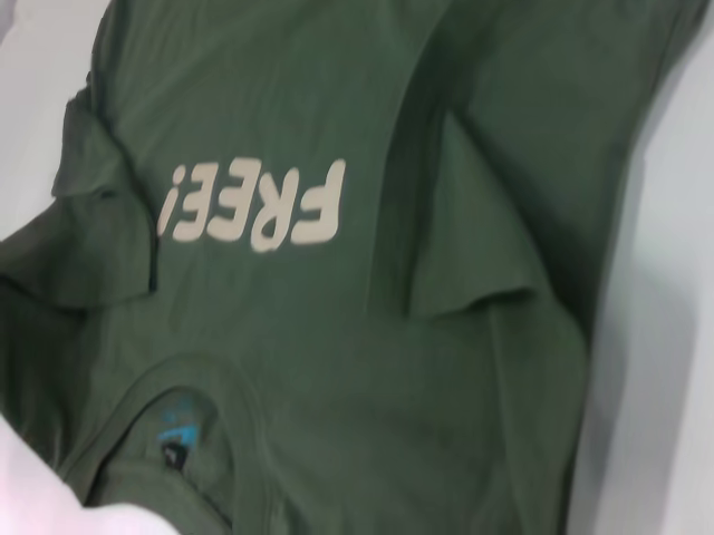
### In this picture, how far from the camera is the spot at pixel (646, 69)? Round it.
Looks like 26 centimeters.

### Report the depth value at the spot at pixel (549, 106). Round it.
It's roughly 29 centimeters from the lens.

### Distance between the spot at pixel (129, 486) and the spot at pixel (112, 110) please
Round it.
About 30 centimeters, straight-line.

